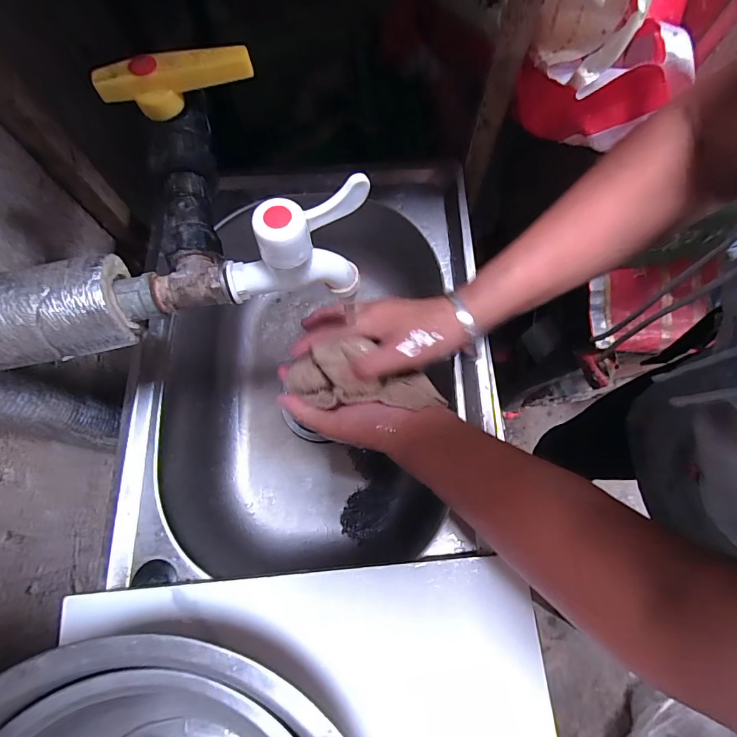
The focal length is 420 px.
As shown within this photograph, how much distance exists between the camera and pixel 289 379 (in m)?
0.38

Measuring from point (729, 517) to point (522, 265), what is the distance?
194 millimetres

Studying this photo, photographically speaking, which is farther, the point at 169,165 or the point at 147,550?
the point at 147,550

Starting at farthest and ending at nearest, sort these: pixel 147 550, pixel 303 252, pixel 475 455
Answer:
pixel 147 550, pixel 475 455, pixel 303 252

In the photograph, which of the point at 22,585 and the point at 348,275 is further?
the point at 22,585

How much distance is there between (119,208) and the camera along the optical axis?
0.49 meters

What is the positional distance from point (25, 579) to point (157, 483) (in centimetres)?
13.6

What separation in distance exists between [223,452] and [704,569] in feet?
1.50

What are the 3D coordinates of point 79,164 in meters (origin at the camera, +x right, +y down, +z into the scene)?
(-0.301, -0.213, 0.434)

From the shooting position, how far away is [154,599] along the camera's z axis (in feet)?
1.08

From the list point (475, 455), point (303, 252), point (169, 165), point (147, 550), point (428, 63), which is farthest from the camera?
point (428, 63)

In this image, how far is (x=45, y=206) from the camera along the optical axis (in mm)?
426

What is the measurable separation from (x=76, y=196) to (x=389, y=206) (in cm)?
35.3

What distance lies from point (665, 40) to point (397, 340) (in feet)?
0.98

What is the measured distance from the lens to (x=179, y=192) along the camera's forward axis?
0.25 m

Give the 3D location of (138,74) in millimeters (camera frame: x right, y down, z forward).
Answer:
(-129, -165, 234)

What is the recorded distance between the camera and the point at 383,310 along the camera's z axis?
1.121 ft

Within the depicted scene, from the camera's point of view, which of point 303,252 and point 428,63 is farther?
point 428,63

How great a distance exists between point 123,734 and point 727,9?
685 mm

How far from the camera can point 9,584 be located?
1.159ft

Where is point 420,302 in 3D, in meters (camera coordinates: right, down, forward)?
(0.042, -0.054, 0.342)

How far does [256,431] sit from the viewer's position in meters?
0.52

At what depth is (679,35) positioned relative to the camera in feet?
1.00
